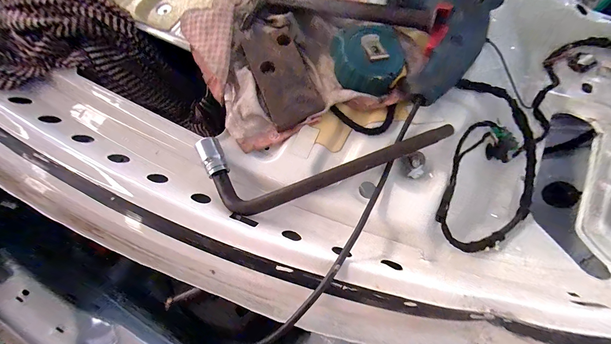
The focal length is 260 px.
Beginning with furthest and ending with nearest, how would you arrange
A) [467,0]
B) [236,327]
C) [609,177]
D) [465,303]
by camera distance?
[236,327]
[609,177]
[467,0]
[465,303]

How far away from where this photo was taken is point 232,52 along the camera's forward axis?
1.051 feet

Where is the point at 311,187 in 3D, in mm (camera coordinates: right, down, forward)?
(7, 16, 269)

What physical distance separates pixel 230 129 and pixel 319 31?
175 mm

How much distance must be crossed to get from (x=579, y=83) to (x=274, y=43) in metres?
0.477

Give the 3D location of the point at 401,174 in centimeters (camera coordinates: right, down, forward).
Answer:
(10.9, 0.3, 29.6)

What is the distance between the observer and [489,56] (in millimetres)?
356

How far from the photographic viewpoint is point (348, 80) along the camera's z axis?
297mm

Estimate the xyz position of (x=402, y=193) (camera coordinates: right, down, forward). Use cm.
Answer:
(10.4, 2.3, 28.2)

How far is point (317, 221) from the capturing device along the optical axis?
0.274 meters

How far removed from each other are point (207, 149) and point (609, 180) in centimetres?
50.0

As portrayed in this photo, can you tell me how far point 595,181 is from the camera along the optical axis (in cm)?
34.1

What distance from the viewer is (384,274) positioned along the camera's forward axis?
0.228 m

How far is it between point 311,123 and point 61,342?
728 millimetres

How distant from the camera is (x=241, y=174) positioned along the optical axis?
0.932 feet

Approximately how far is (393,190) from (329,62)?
0.179 m

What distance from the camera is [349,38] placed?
0.962 feet

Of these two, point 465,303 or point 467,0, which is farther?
point 467,0

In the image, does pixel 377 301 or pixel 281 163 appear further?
pixel 281 163

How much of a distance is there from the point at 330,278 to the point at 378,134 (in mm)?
172

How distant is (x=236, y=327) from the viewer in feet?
2.428

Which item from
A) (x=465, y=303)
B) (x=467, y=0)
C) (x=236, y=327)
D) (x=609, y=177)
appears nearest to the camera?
(x=465, y=303)
